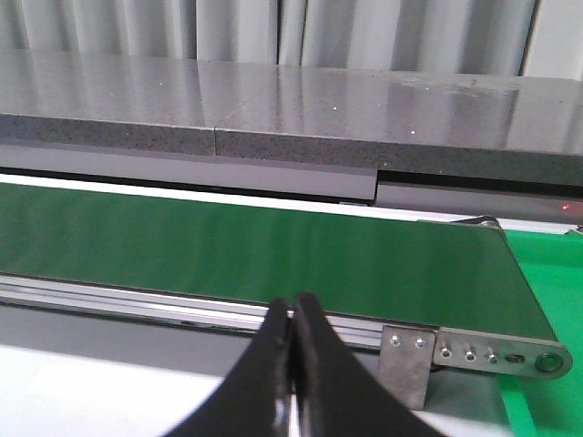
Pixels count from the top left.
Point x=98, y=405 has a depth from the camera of 32 cm.
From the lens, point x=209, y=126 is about 62 cm away.
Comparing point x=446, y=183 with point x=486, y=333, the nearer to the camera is point x=486, y=333.
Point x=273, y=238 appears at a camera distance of 39 cm.
